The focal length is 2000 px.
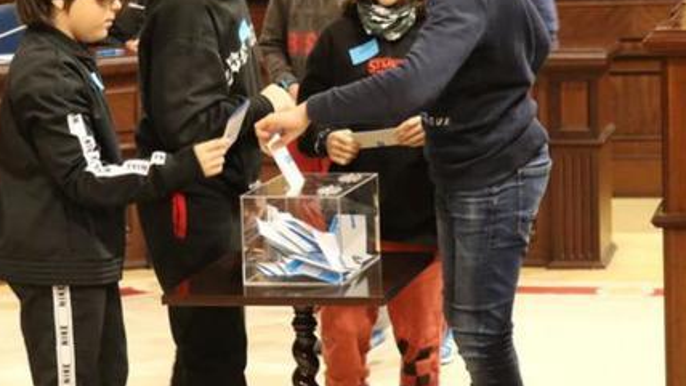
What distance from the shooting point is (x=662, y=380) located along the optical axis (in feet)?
17.7

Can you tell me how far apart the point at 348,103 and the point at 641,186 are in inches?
187

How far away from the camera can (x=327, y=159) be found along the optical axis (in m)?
4.69

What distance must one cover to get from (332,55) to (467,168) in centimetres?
76

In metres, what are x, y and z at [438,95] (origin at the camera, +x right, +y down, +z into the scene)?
(0.17, -0.17, 3.53)

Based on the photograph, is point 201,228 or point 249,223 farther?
point 201,228

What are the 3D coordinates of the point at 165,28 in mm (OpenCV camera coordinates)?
(-343, -320, 3856)

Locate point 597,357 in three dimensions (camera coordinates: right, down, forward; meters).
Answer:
(0.71, 0.46, 5.64)

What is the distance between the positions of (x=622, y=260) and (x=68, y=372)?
356 centimetres

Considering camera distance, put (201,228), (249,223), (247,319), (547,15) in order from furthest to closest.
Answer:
1. (247,319)
2. (547,15)
3. (201,228)
4. (249,223)

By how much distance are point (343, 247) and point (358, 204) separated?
86 mm

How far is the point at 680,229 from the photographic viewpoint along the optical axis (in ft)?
11.1

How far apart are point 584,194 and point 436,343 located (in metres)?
2.62

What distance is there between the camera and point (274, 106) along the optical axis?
3.76 meters

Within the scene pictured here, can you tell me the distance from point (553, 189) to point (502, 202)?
10.5ft

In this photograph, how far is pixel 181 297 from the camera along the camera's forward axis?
330cm

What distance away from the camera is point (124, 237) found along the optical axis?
3906mm

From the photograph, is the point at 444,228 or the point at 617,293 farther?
the point at 617,293

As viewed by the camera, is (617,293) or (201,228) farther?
(617,293)

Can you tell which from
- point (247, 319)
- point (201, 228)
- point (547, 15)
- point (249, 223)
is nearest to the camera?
point (249, 223)

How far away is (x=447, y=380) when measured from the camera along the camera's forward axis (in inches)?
213

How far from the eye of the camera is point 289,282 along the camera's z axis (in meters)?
3.32

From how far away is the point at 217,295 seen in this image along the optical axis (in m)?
3.28
